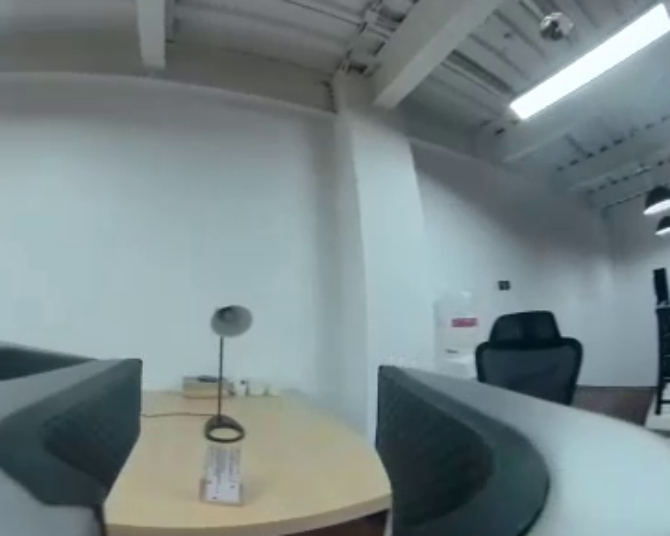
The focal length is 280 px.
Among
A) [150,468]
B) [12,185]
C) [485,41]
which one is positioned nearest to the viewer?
[150,468]

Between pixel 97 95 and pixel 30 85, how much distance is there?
541 mm

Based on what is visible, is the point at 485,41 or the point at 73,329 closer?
the point at 73,329

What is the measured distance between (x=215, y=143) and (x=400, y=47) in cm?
137.2

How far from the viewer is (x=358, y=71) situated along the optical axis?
191.8 centimetres

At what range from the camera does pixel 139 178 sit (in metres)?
1.260

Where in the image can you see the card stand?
(224, 474)

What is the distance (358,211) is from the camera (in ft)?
5.546

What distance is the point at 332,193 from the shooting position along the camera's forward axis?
1.878 metres

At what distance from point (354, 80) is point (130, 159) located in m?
1.693

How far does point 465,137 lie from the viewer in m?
2.681

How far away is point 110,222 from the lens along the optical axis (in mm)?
1158

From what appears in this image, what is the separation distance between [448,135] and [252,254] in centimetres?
220.5

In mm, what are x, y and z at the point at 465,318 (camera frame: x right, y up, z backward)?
(912, -358, -1980)

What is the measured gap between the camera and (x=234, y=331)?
903mm

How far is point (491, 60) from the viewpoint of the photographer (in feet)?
6.080

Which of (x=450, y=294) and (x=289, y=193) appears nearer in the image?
(x=289, y=193)

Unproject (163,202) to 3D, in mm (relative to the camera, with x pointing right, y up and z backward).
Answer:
(-935, 357, -1320)
